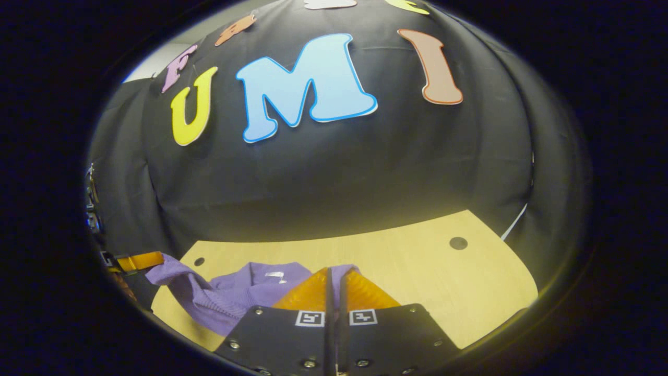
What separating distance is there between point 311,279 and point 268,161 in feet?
1.22

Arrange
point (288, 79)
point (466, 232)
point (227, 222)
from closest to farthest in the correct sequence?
point (288, 79), point (466, 232), point (227, 222)

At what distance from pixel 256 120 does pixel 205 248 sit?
576mm

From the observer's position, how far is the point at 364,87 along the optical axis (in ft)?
0.99

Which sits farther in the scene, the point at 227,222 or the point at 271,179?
the point at 227,222

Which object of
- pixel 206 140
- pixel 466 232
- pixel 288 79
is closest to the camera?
pixel 288 79

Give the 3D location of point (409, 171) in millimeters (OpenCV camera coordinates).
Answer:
(191, -60, 394)

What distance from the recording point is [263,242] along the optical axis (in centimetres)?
52.3

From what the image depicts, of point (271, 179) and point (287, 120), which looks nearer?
point (287, 120)

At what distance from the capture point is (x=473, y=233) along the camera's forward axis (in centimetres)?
34.2

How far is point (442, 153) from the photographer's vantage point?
0.37 meters

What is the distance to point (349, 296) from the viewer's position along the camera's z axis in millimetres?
90

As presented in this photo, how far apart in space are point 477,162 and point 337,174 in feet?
1.43

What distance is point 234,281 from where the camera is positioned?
0.32 metres

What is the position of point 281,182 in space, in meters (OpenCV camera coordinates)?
(-0.143, -0.030, 0.427)

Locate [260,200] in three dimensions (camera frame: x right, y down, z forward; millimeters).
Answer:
(-217, 28, 456)

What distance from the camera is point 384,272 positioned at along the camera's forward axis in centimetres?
32.5

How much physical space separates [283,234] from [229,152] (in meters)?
0.33

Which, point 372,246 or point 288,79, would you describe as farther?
point 372,246

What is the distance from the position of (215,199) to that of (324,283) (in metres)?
0.54

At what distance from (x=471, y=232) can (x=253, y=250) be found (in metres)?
0.68

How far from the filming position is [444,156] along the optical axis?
372mm

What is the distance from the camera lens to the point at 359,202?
43.7 centimetres
